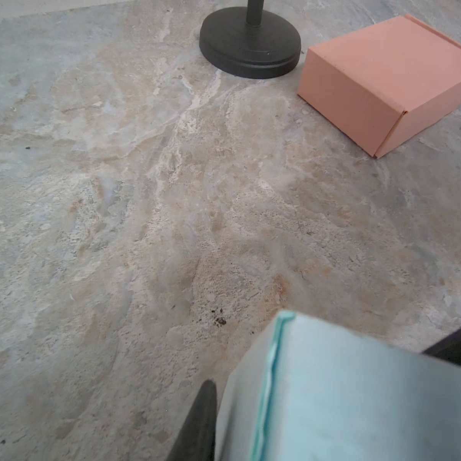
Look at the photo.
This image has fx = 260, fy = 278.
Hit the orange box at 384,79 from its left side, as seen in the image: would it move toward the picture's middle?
no
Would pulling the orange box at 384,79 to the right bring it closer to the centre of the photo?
no
